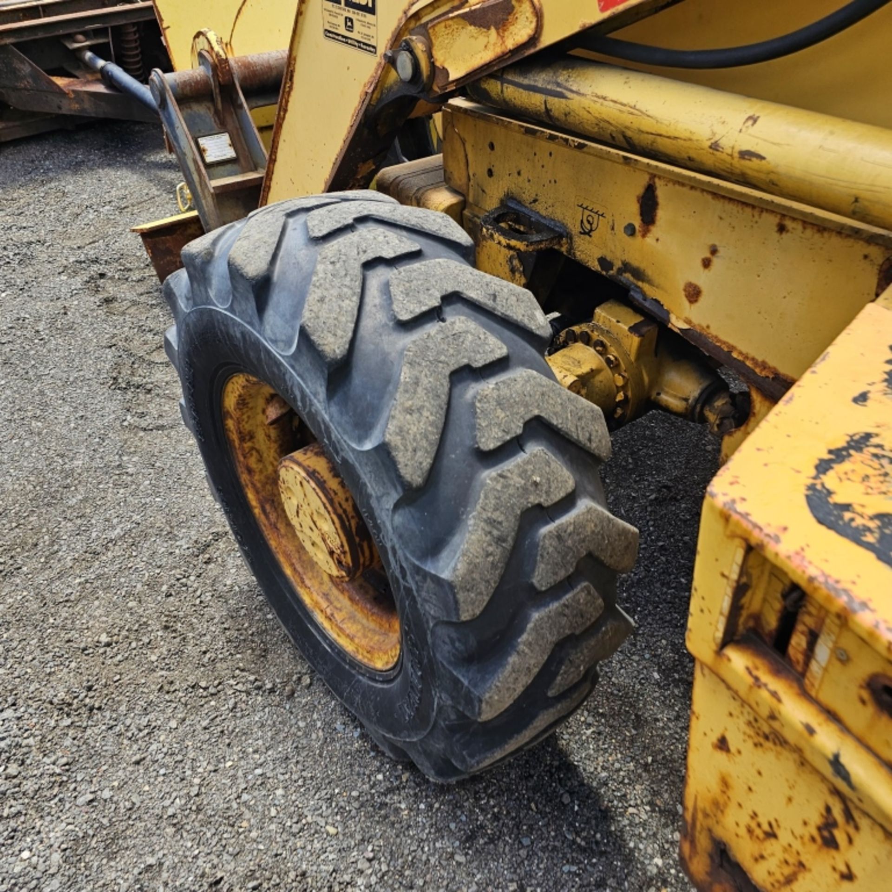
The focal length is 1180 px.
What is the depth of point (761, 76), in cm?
215.6
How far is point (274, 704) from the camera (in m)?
2.62
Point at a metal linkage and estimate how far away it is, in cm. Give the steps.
Pixel: (219, 125)
Endpoints: (215, 34), (220, 225)
Apparent span = sqrt((220 - 215)**2 + (225 - 34)**2) = 191 px
Real span ~ 57.4 cm
Distance from the camera = focal length * real span / apparent span = 1180 * 57.4 / 191 = 354.6 cm
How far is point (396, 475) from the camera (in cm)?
202.1
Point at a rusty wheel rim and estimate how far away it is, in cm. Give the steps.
Pixel: (310, 522)
Endpoints: (234, 375), (387, 669)
Apparent span = sqrt((387 - 234)**2 + (669 - 375)**2) = 331 px
Real span ~ 70.8 cm
Distance from the camera = focal length * real span / apparent span = 1180 * 70.8 / 331 = 252.4 cm
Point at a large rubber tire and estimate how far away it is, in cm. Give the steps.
Pixel: (419, 464)
Endpoints: (285, 205), (553, 727)
Apparent span = sqrt((553 - 285)**2 + (727 - 205)**2) = 587 px
Real span ~ 104.4 cm
Distance from the camera = focal length * real span / apparent span = 1180 * 104.4 / 587 = 209.9 cm
